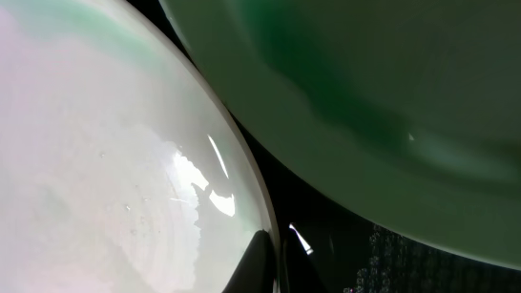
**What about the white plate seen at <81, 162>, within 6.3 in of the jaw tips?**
Yep.

